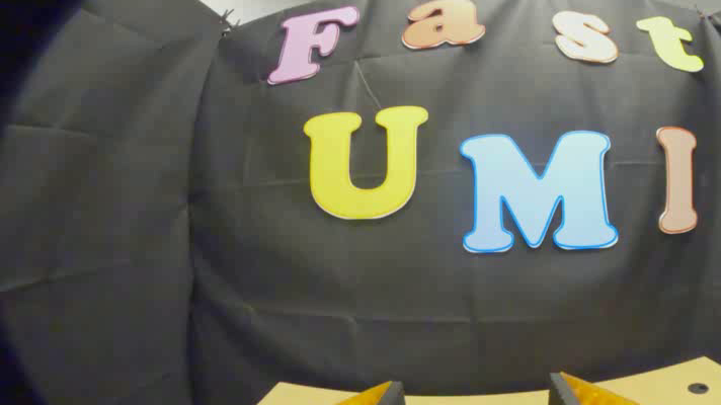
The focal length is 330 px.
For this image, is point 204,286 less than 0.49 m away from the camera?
No
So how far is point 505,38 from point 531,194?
About 0.665 m
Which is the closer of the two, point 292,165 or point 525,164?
Point 525,164
